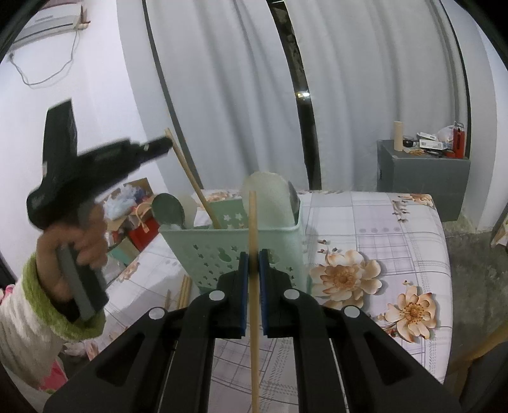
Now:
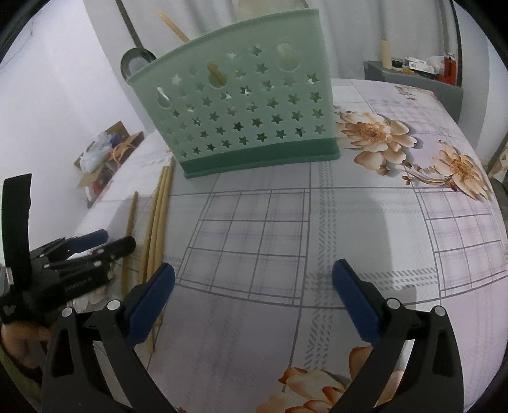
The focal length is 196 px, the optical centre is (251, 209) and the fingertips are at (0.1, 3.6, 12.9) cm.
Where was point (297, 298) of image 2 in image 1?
[254, 391]
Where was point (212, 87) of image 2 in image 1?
[221, 260]
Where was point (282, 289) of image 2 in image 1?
[247, 385]
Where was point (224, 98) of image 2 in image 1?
[229, 267]
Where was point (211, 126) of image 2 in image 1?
[220, 277]
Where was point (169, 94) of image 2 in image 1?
[190, 252]
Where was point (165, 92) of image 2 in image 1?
[188, 250]
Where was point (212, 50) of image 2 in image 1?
[221, 240]
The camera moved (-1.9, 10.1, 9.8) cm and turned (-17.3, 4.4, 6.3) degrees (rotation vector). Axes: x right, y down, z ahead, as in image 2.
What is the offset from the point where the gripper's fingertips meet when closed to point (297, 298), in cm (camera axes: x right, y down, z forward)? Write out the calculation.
In image 1: (254, 391)
Lens distortion: too large to triangulate
Depth by eye ~ 11.2 cm
Right of the camera ~ 2.8 cm
Down from the camera ~ 5.6 cm
From the fingertips = (right, down, depth) - fingertips = (2.8, 5.6, 11.2) - (0.1, 3.6, 12.9) = (2.7, 2.0, -1.7) cm
Between the fingers? maybe
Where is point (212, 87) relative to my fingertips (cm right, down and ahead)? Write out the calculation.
In image 1: (221, 260)
Lens distortion: too large to triangulate
Depth by eye ~ 14.3 cm
Right of the camera ~ -3.4 cm
Down from the camera ~ -10.5 cm
From the fingertips = (right, down, depth) - fingertips = (-3.4, -10.5, 14.3) - (0.1, 3.6, 12.9) = (-3.5, -14.1, 1.4) cm
Between the fingers? no
